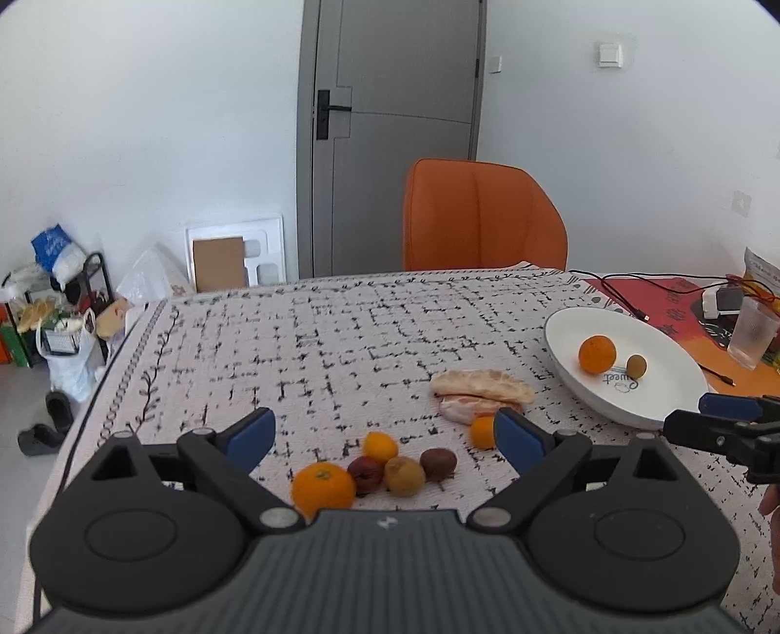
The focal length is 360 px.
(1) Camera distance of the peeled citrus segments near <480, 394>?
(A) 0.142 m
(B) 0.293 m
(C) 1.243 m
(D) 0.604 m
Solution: (B)
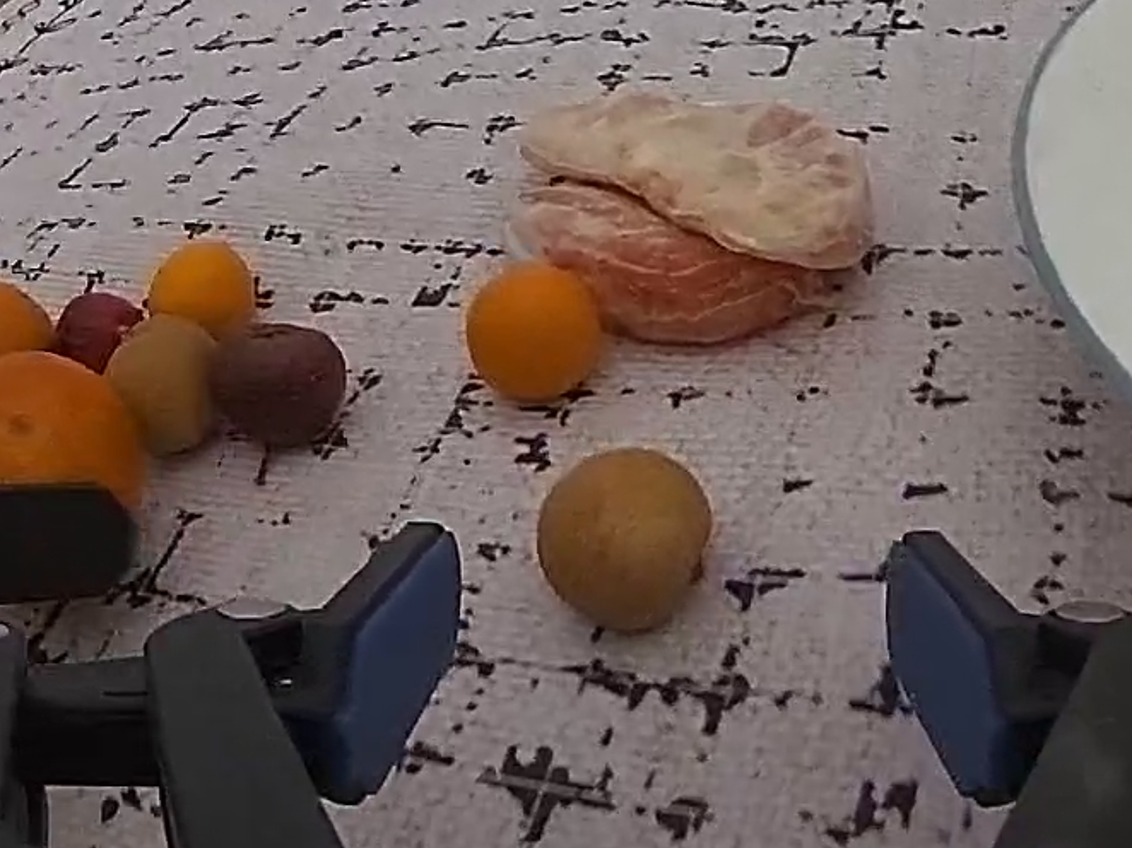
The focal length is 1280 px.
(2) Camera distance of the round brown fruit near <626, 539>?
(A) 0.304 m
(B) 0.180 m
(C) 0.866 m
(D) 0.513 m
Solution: (B)
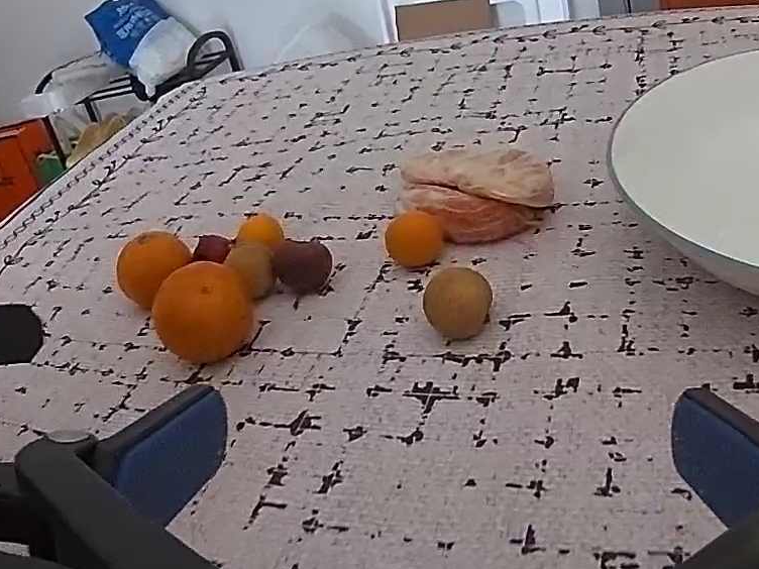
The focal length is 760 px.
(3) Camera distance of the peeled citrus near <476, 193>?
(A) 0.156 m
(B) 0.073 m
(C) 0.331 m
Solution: (C)
